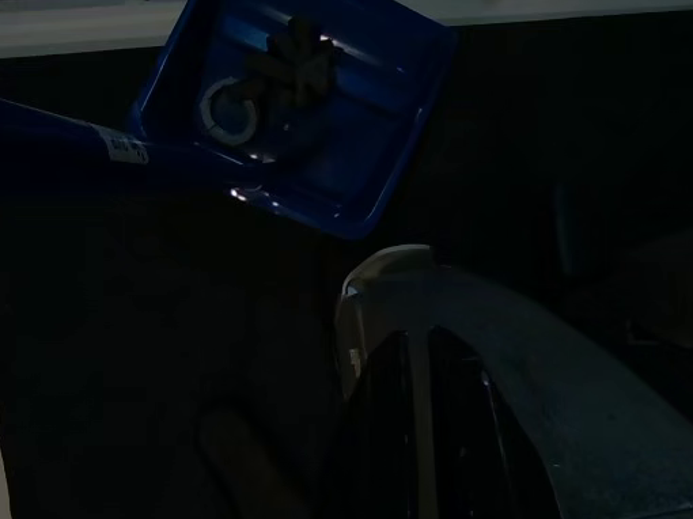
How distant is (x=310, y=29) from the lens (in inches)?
15.69

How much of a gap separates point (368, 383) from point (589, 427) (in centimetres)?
4.7

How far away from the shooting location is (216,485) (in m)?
0.558

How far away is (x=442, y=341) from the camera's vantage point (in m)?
0.104

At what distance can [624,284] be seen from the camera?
15.47 inches

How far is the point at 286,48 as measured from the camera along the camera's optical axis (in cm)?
39.4

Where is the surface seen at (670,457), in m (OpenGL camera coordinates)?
(0.059, -0.036, -0.100)

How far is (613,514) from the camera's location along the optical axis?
0.088 m

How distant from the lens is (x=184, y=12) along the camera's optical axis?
1.291ft

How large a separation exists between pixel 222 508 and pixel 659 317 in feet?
1.444

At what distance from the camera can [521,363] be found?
12.5cm

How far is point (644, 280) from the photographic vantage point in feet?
1.196

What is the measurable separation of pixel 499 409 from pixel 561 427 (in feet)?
0.095

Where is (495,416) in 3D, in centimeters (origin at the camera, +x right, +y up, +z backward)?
(2.2, -2.3, -8.2)

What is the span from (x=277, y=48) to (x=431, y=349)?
345 millimetres

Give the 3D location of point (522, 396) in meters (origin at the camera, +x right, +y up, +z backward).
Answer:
(0.039, -0.031, -0.124)

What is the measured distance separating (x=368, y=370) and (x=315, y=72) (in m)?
0.330

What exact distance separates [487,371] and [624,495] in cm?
3.0
